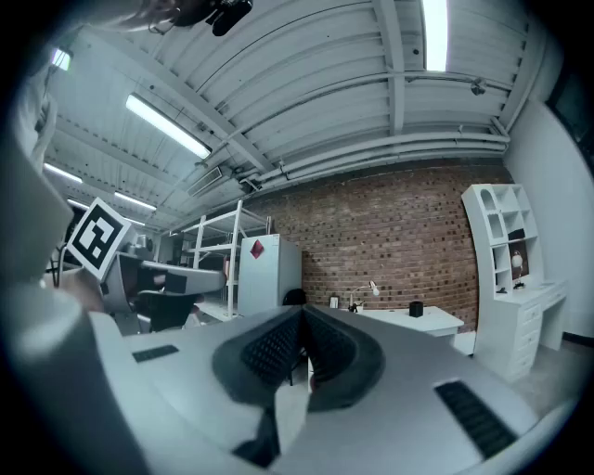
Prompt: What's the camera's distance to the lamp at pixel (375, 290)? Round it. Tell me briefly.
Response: The lamp at pixel (375, 290) lies at roughly 41 in from the camera.

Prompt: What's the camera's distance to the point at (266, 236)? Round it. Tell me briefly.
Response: The point at (266, 236) lies at roughly 54 in from the camera.

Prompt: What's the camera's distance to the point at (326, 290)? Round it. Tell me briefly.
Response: The point at (326, 290) lies at roughly 62 in from the camera.

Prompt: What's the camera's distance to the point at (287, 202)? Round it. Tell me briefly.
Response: The point at (287, 202) lies at roughly 86 in from the camera.

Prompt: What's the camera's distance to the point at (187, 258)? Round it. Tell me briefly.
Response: The point at (187, 258) lies at roughly 124 in from the camera.

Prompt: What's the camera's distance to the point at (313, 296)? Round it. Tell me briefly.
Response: The point at (313, 296) lies at roughly 64 in from the camera.

